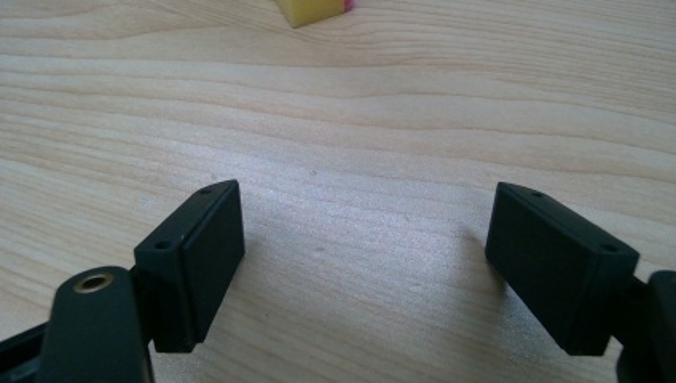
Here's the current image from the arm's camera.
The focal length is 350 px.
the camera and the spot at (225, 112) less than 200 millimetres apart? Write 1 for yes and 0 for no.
1
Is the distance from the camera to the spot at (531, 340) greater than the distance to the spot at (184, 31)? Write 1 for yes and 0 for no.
0
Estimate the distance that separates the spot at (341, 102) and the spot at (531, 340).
Just about 98 millimetres.
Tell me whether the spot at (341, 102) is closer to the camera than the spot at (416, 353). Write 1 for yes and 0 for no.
0
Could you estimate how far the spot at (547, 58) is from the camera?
Approximately 144 millimetres.
